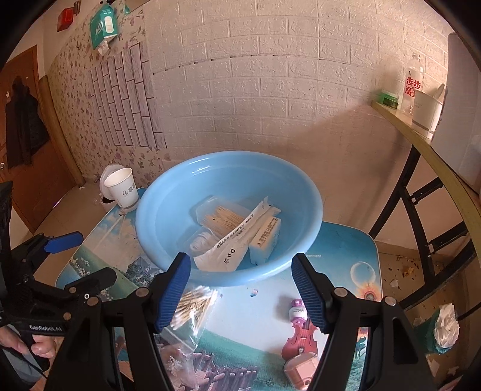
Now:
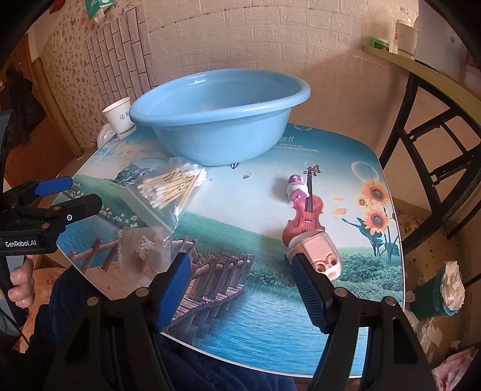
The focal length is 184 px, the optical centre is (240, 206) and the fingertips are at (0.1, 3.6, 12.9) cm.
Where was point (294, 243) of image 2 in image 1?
[290, 365]
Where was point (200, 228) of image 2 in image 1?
[215, 344]
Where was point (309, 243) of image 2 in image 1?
[301, 368]
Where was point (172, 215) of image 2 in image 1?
[192, 338]
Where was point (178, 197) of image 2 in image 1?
[194, 317]
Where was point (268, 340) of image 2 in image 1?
out of view
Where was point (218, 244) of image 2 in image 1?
[230, 359]
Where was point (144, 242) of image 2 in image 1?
[173, 362]
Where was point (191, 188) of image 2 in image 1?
[206, 309]
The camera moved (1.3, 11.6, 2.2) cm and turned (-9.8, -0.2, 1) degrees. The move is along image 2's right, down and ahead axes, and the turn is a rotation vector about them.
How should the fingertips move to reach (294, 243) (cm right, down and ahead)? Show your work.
In image 1: (290, 365)
Lens distortion: too large to triangulate
Estimated depth ≈ 14.2 cm
Right of the camera ≈ 4.3 cm
Down from the camera ≈ 3.0 cm
From the fingertips = (right, down, depth) − fingertips = (4.3, 3.0, 14.2) − (0.1, 3.6, 12.9) = (4.2, -0.6, 1.3) cm
Between the fingers? maybe
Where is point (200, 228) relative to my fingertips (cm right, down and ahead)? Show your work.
In image 1: (215, 344)
Lens distortion: too large to triangulate
Estimated depth ≈ 18.4 cm
Right of the camera ≈ -4.2 cm
Down from the camera ≈ 2.2 cm
From the fingertips = (right, down, depth) − fingertips = (-4.2, 2.2, 18.4) − (0.1, 3.6, 12.9) = (-4.3, -1.4, 5.5) cm
Between the fingers? no
